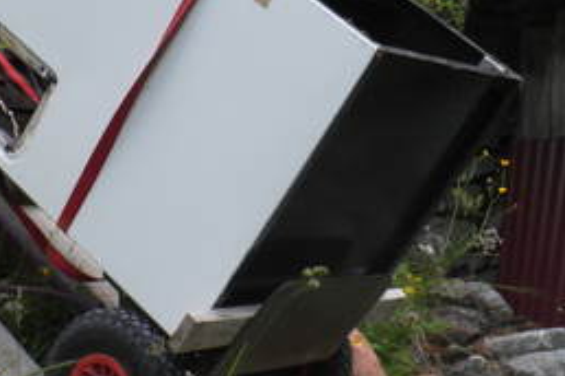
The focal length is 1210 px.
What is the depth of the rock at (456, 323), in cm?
428.5
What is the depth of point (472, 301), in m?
4.465
